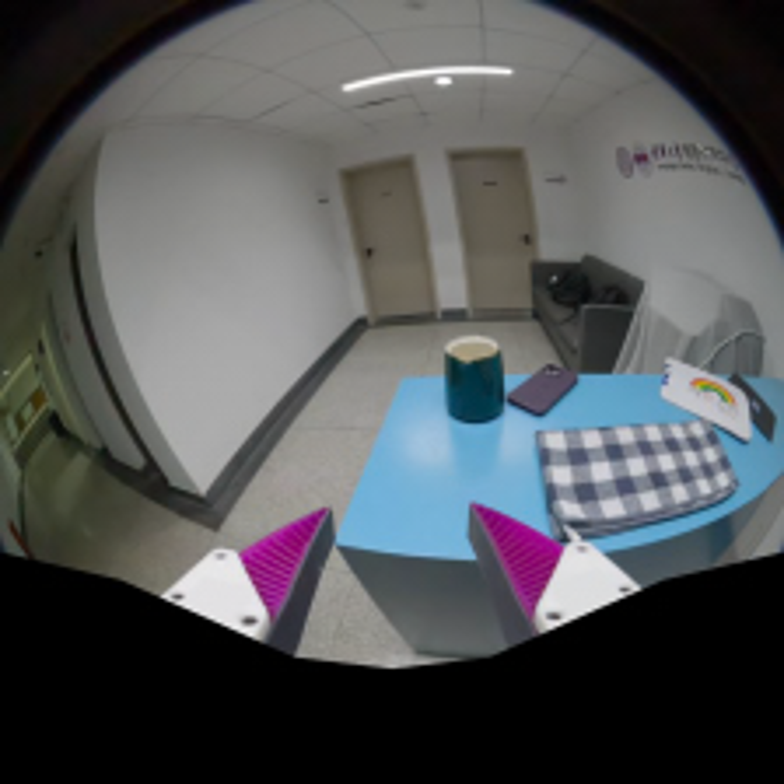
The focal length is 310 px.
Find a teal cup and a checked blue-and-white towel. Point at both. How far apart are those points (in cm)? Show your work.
Teal cup: pixel (470, 376), depth ~ 46.2 cm
Checked blue-and-white towel: pixel (635, 474), depth ~ 30.7 cm
Gap in the image plane ~ 25.4 cm
Depth gap = 46.2 - 30.7 = 15.5 cm
Total distance = sqrt(gap in the image plane**2 + depth gap**2) = sqrt(25.4**2 + 15.5**2) = 29.8 cm
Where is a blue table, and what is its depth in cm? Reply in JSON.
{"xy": [439, 474], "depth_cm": 42.2}
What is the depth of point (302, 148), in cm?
250.6
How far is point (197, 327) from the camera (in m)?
1.581
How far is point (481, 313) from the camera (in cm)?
360.5
